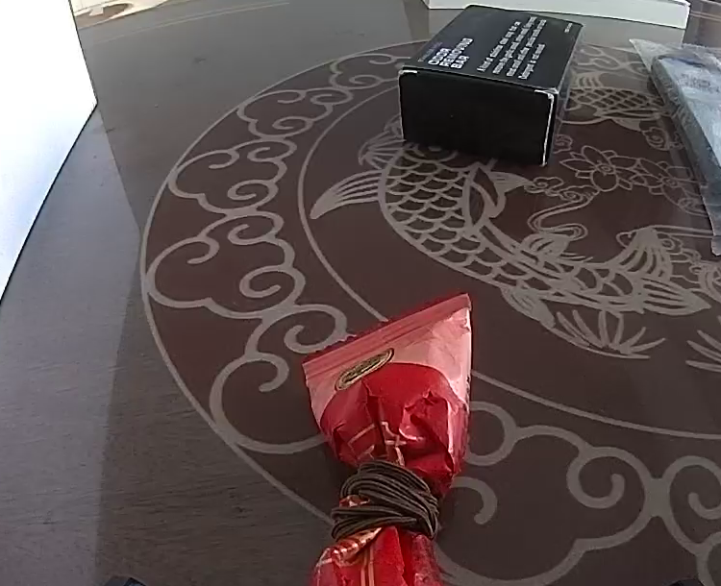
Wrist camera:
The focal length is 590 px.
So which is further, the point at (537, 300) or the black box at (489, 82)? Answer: The black box at (489, 82).
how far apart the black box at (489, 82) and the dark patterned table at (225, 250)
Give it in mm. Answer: 106mm.
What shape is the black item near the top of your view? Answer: A rectangular box
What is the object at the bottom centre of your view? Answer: A red packet tied with brown cord
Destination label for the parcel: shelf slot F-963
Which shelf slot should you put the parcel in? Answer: The parcel should go in shelf slot F-963.
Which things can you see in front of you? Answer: Tied red packet, black box, clear plastic packet, white objects, patterned table
